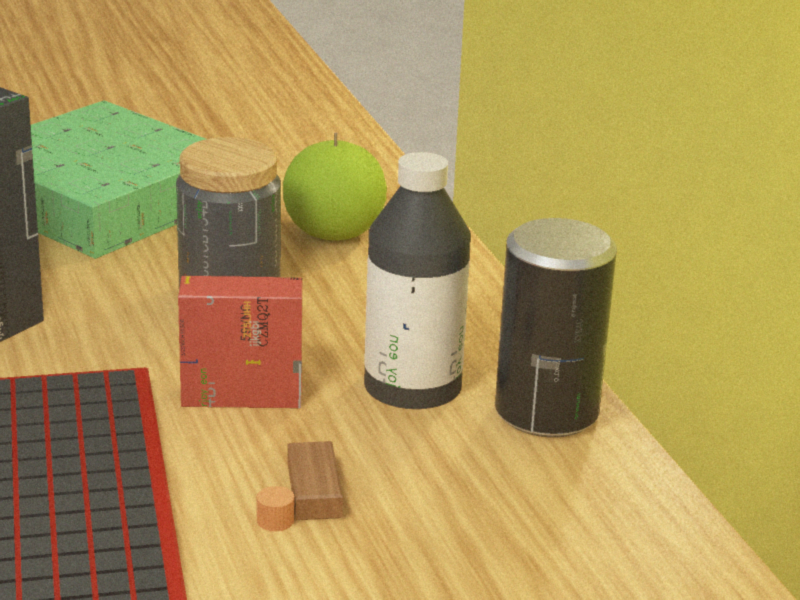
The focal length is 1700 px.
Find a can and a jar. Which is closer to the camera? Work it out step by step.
Can: pixel (554, 326), depth ≈ 100.9 cm
Jar: pixel (228, 209), depth ≈ 112.3 cm
Depths: 100.9 < 112.3
Answer: can
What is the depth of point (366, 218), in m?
1.258
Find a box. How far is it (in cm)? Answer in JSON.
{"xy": [105, 177], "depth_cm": 126.8}
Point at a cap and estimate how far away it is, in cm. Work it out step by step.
Position in the image: (275, 508)
Endpoints: (275, 486), (275, 531)
Size in the image = 531 − 486 = 45 px
Physical size ≈ 2.5 cm
Distance from the camera = focal length × physical size ÷ size in the image = 1700 × 2.5 ÷ 45 = 94.4 cm
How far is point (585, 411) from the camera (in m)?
1.044
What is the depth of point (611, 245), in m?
1.013
